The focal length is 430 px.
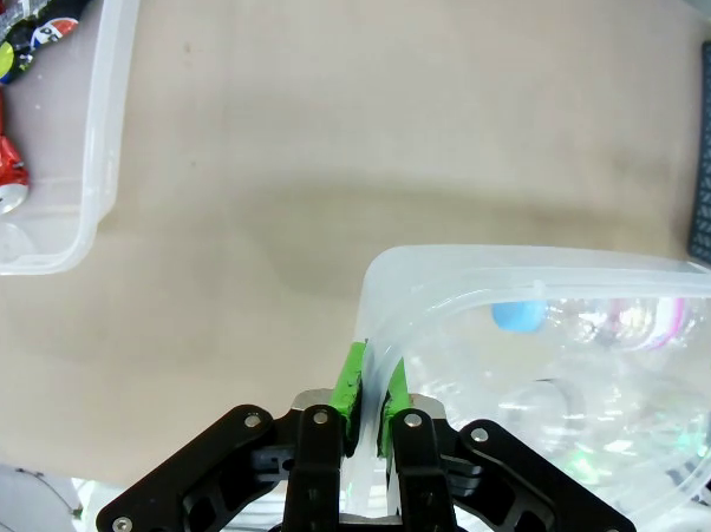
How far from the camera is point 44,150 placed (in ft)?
0.904

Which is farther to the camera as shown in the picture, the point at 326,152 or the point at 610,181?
the point at 610,181

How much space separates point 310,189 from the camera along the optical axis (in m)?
0.326

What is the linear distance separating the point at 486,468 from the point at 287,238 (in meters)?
0.265

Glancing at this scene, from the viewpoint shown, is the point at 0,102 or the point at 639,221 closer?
the point at 0,102

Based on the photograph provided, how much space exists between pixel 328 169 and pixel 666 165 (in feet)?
1.228

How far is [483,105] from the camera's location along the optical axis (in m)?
0.330

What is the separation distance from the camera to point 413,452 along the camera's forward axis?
94 mm

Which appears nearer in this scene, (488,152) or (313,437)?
(313,437)

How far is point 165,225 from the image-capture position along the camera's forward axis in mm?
314

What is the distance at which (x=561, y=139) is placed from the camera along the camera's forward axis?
1.150 ft

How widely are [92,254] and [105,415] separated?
0.165 meters

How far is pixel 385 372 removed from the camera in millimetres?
134

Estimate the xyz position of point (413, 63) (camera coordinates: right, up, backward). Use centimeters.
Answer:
(4.7, 16.1, -31.1)

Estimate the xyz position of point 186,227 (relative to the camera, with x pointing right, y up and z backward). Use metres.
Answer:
(-0.133, 0.031, -0.318)

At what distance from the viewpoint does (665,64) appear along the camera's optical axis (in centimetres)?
34.6

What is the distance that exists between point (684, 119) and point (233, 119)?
48.1 centimetres
